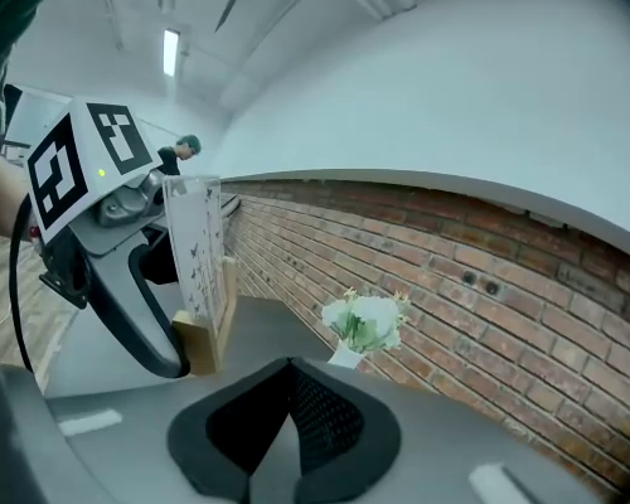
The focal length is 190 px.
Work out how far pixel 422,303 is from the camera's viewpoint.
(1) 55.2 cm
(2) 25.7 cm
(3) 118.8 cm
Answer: 1
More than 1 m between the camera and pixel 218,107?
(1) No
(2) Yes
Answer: 2
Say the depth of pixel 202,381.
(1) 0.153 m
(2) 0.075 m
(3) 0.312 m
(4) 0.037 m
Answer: 3
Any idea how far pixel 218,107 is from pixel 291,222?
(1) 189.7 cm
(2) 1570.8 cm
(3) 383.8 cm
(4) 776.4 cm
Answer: 3
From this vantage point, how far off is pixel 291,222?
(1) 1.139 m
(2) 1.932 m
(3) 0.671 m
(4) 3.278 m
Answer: 1
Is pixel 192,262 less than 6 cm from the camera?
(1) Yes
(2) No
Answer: 2
